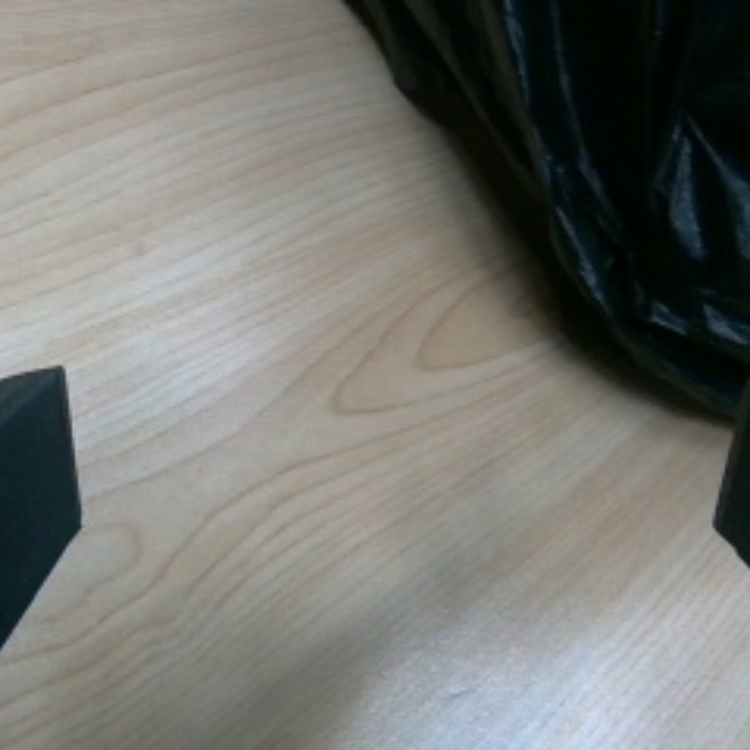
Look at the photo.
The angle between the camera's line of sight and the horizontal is 51 deg.
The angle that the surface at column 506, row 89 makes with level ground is 63 deg.
